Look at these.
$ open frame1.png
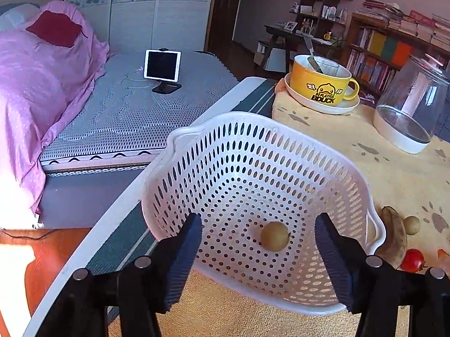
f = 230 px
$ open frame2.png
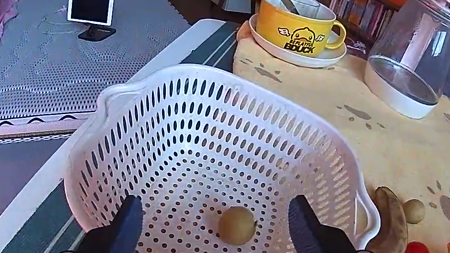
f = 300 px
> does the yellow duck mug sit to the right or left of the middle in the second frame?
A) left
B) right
B)
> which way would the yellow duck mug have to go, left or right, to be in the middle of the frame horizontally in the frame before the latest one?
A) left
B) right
A)
